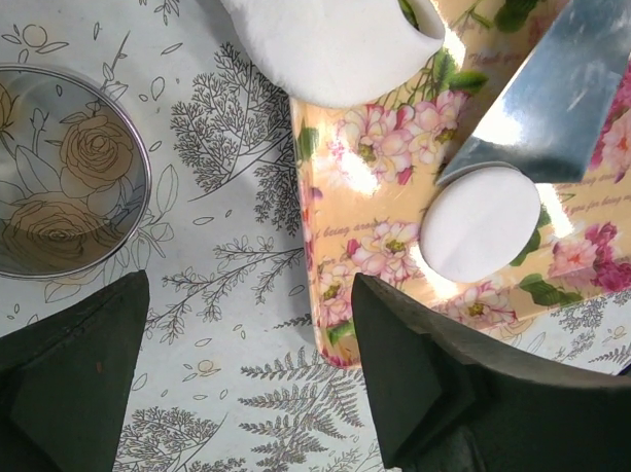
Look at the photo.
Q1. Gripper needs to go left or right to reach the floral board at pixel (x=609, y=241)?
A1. I'd say right.

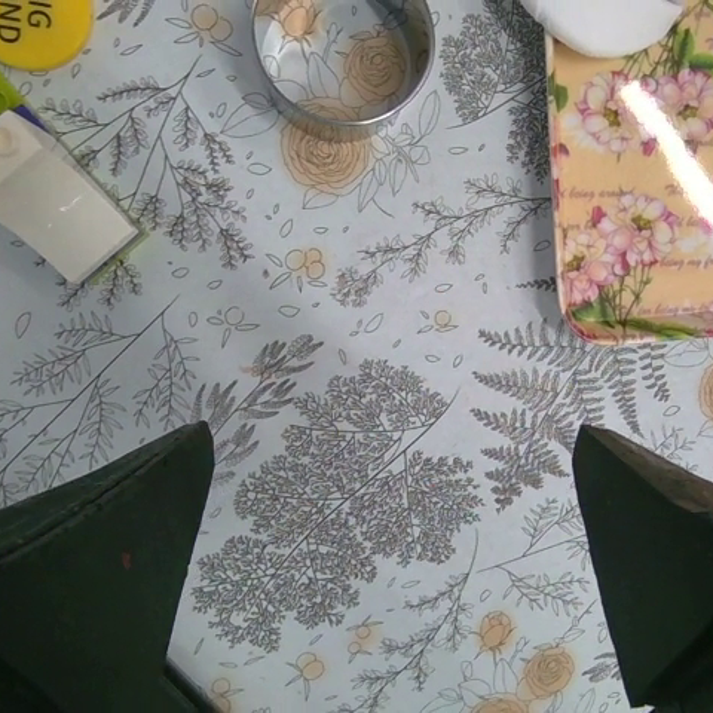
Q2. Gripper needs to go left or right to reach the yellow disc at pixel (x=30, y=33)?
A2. I'd say left.

